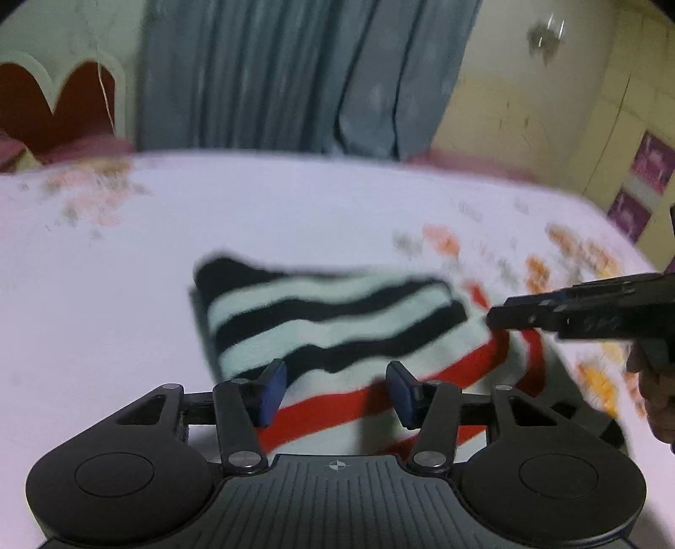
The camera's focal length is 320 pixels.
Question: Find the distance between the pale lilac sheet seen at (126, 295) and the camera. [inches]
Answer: Approx. 6 inches

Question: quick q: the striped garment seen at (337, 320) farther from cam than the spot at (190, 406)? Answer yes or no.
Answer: Yes

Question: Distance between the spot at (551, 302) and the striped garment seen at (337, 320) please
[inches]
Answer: Approx. 5 inches

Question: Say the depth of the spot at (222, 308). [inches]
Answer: Approx. 7 inches

